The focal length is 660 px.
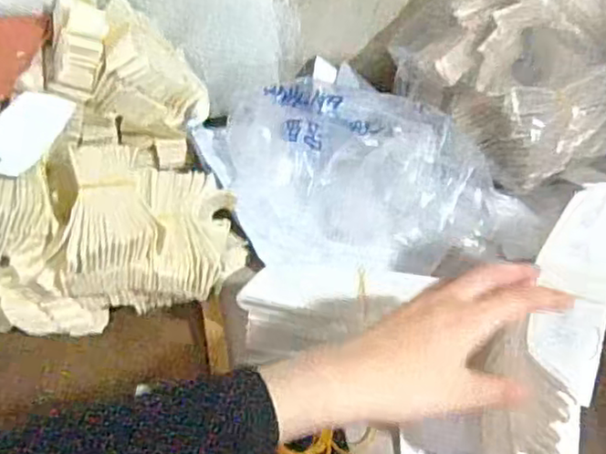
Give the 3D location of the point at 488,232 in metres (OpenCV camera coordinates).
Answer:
(0.184, 0.006, 0.647)

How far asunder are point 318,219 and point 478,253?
0.163 metres

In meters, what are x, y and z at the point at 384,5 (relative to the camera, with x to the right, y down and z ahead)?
(0.093, -0.253, 0.749)

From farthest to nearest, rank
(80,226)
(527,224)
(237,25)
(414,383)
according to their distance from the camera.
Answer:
(237,25)
(527,224)
(80,226)
(414,383)

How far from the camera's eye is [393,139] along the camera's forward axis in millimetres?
659

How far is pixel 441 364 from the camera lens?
0.358 metres

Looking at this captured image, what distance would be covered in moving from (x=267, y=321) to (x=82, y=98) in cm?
27.1

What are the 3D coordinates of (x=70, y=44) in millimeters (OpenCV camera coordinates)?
(-208, -164, 600)

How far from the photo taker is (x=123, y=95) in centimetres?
62.9

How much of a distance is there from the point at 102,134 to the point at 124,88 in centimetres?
5.3

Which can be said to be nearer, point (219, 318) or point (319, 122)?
point (219, 318)

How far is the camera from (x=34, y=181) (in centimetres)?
53.2

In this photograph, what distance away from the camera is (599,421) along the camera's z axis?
1.764ft

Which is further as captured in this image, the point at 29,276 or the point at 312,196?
the point at 312,196

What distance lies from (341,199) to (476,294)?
0.296 metres

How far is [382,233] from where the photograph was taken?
0.641 m

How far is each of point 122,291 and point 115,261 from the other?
0.044 m

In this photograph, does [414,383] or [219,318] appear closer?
[414,383]

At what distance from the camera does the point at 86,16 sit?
608 mm

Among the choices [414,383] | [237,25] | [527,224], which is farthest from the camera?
[237,25]

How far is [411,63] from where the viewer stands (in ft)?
2.358

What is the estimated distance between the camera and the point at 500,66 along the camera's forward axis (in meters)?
0.710

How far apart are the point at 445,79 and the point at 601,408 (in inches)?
13.87
